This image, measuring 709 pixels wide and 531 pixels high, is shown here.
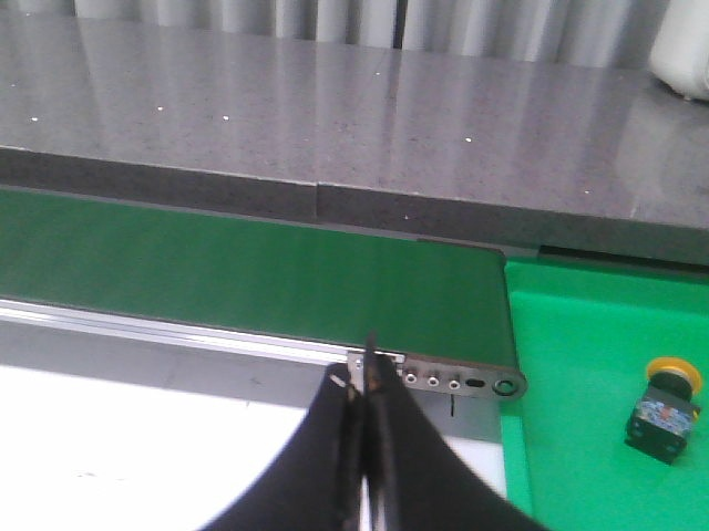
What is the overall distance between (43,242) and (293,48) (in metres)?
0.682

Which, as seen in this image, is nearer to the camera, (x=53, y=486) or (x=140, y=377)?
(x=53, y=486)

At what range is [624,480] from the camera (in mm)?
375

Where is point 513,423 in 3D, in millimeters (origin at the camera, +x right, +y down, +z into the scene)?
(111, 116, 374)

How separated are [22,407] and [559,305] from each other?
1.540 ft

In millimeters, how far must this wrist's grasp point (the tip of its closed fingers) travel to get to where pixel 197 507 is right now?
281

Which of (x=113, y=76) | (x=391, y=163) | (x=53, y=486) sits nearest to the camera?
(x=53, y=486)

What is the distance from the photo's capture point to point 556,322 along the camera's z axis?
517 mm

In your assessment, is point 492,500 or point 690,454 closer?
point 492,500

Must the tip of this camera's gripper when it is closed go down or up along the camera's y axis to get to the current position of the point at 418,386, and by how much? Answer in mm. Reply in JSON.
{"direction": "down", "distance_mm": 60}

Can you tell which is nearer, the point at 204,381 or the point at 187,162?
the point at 204,381

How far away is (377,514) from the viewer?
0.089 meters

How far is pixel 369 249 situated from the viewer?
0.477 m

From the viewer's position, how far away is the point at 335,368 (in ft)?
0.346

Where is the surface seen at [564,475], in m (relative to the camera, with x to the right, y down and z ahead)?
(0.146, 0.152, 0.377)

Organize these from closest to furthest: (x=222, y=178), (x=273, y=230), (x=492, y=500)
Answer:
(x=492, y=500), (x=273, y=230), (x=222, y=178)

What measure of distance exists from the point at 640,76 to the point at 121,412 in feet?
3.232

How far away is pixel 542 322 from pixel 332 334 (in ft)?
0.768

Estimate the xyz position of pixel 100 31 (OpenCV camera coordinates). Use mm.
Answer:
(-466, -412, 1024)

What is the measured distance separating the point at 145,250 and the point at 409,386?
245 millimetres

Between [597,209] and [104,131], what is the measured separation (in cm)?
52.1

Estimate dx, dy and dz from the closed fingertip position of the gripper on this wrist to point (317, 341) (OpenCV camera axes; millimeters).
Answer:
(-26, 30, 262)

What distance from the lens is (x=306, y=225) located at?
555 mm

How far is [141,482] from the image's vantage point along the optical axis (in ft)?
1.173

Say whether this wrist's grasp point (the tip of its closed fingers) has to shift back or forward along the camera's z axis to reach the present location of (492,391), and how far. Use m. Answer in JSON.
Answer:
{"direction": "forward", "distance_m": 0.251}

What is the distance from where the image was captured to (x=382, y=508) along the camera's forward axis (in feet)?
0.255

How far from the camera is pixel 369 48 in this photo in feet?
3.448
